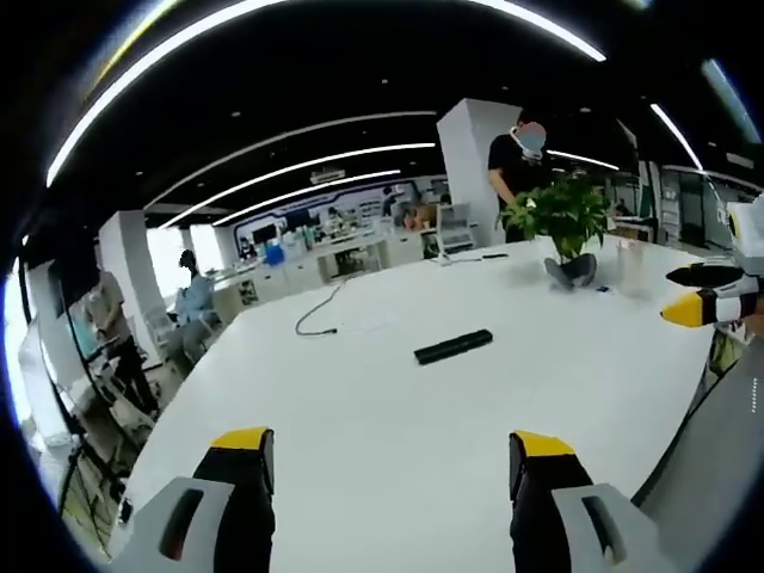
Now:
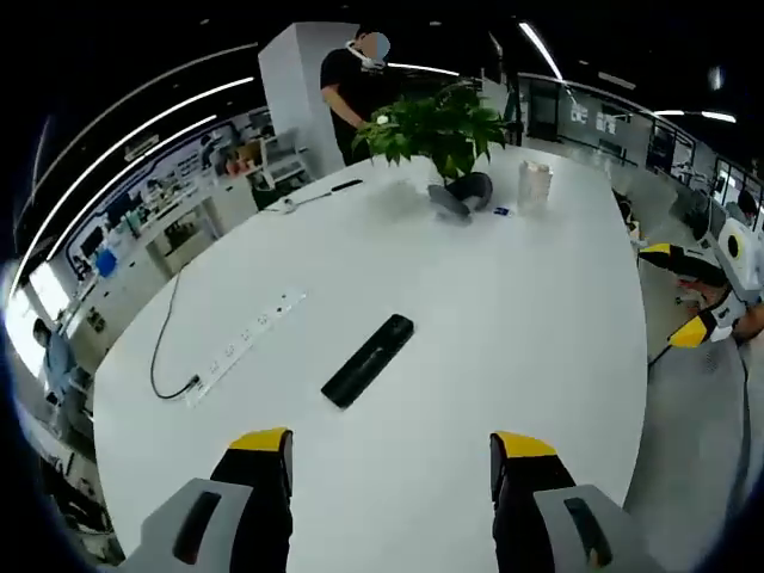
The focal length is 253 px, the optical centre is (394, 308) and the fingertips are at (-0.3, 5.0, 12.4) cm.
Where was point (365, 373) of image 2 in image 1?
[447, 352]
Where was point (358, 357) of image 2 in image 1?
[448, 343]
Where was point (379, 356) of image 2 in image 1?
[461, 347]
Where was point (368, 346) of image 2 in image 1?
[458, 340]
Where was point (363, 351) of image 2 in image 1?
[453, 341]
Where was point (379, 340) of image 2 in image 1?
[466, 339]
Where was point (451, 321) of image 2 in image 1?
[521, 343]
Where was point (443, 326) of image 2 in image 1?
[514, 344]
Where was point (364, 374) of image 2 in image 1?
[447, 352]
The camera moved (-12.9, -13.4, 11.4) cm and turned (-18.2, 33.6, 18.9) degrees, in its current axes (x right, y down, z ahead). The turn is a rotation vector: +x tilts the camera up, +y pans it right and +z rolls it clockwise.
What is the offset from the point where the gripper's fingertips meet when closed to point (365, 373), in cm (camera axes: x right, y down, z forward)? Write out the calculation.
Same point in image 1: (447, 352)
Lens distortion: small
With the camera's turn undone = (447, 352) rotated by (18.2, -33.6, -18.9) degrees = (293, 276)
Shift in y = 276 - 373 = -97 px
Pixels from centre = 276 - 308 = -32 px
Depth = (focal length * move down - pixels from centre * move ahead) / shift = (253 * (-13.4) - (-32) * 11.4) / (-97) = (-3390.2 - (-364.8)) / (-97) = -3025.4 / (-97) = 31.2 cm
Right of the camera ~ -3.8 cm
Down from the camera ~ 8.3 cm
From the fingertips = (right, down, depth) - fingertips = (-3.8, 8.3, 31.2) - (-0.3, 5.0, 12.4) = (-3.5, 3.3, 18.8) cm
Is that point where the fingertips would close? no
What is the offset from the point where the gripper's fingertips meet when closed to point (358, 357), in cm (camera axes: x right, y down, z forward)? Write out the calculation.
Same point in image 1: (448, 343)
Lens distortion: small
With the camera's turn undone = (448, 343) rotated by (18.2, -33.6, -18.9) degrees = (290, 266)
Shift in y = 266 - 357 = -91 px
Pixels from centre = 266 - 308 = -42 px
Depth = (focal length * move down - pixels from centre * move ahead) / shift = (253 * (-13.4) - (-42) * 11.4) / (-91) = (-3390.2 - (-478.8)) / (-91) = -2911.4 / (-91) = 32.0 cm
Right of the camera ~ -4.7 cm
Down from the camera ~ 6.4 cm
From the fingertips = (right, down, depth) - fingertips = (-4.7, 6.4, 32.0) - (-0.3, 5.0, 12.4) = (-4.4, 1.4, 19.6) cm
Is that point where the fingertips would close? no
